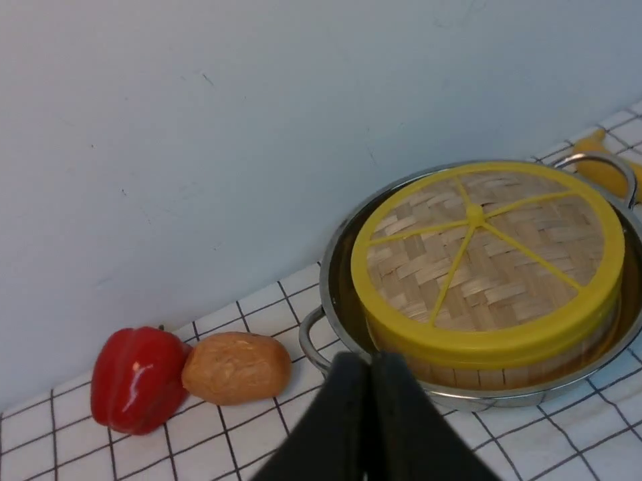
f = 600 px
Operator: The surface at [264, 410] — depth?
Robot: 52.8 centimeters
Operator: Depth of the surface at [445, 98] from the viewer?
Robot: 59.2 centimeters
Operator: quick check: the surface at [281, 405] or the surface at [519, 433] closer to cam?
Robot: The surface at [519, 433]
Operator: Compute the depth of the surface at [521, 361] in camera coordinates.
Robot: 40.7 centimeters
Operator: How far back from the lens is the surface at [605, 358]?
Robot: 40.7 centimeters
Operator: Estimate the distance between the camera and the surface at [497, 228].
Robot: 45.5 centimeters
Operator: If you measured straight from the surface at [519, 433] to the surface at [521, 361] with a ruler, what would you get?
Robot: 8.0 centimeters
